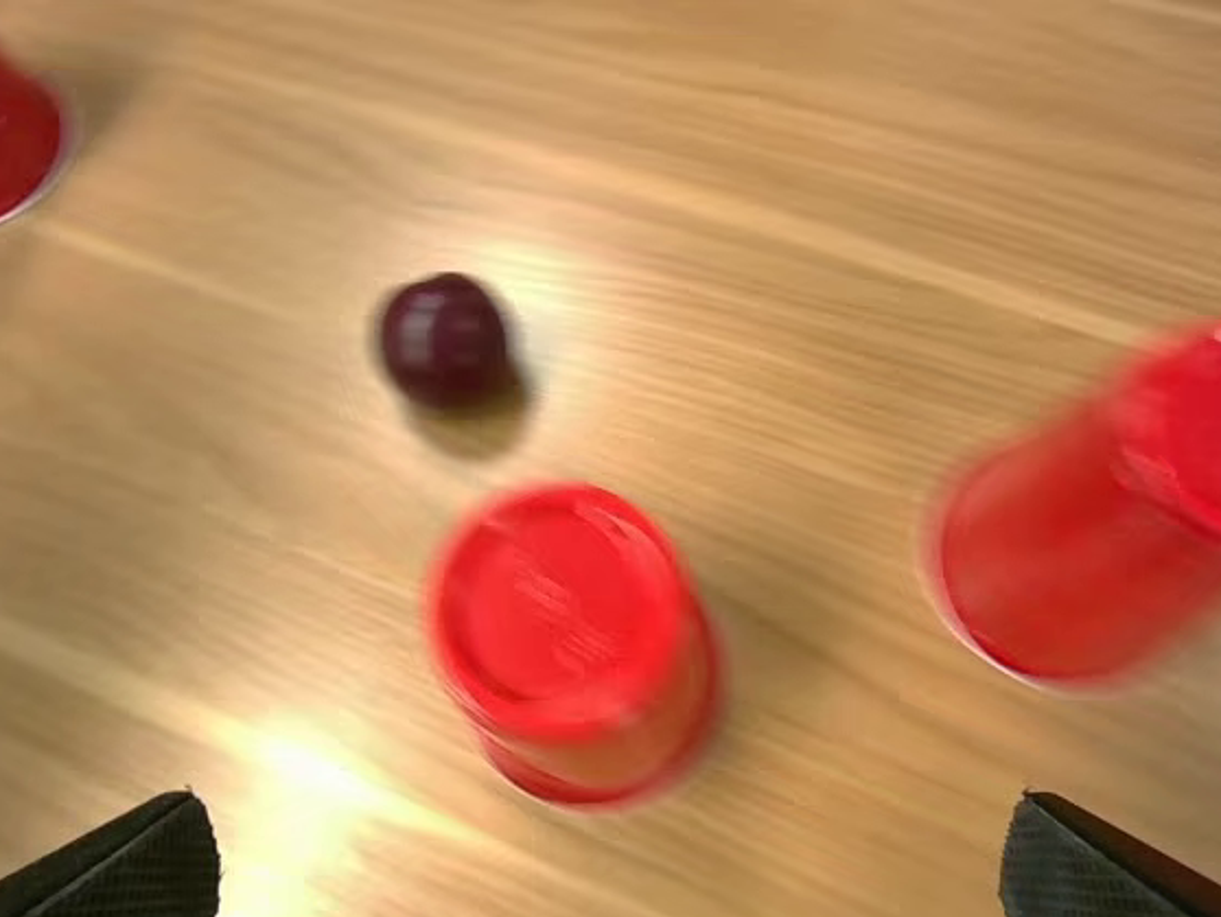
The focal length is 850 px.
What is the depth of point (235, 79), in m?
0.406
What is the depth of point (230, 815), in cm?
30.1
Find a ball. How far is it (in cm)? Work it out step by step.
Pixel: (447, 335)
Endpoints: (382, 367), (509, 332)
Apparent size = sqrt((509 - 382)**2 + (367 - 332)**2) = 132 px
Real size ~ 4.9 cm
Distance from the camera = focal length * real size / apparent size = 850 * 4.9 / 132 = 31.6 cm
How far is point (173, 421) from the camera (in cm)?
35.2
